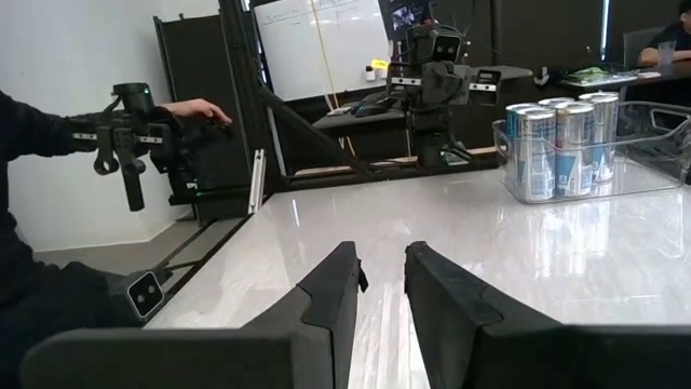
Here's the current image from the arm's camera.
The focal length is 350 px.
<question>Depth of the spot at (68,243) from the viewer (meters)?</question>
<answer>I'd say 3.08 meters.</answer>
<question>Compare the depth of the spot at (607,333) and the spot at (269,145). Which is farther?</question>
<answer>The spot at (269,145), I'd say.</answer>
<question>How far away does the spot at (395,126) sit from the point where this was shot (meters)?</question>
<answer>The depth is 1.29 meters.</answer>
